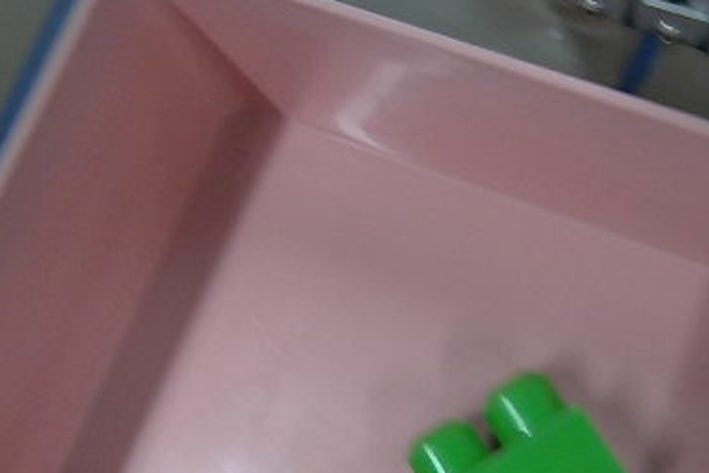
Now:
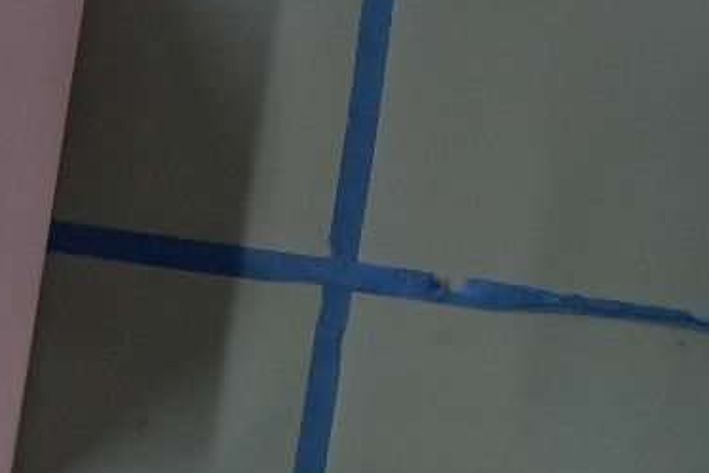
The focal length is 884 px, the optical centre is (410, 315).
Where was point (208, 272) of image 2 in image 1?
out of view
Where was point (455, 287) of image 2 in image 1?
out of view
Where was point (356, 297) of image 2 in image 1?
out of view
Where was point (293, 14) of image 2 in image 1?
out of view
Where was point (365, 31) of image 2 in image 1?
out of view
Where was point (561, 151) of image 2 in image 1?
out of view
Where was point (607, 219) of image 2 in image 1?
out of view
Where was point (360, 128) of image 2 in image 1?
out of view
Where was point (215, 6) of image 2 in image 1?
out of view
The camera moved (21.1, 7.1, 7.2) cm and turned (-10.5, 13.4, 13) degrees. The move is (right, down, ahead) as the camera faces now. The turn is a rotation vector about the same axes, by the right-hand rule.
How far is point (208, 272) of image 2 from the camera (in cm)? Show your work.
Same point in image 1: out of view, so can't triangulate
Depth ≈ 28.4 cm
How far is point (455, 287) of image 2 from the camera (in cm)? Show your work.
Same point in image 1: out of view, so can't triangulate
Depth ≈ 29.1 cm
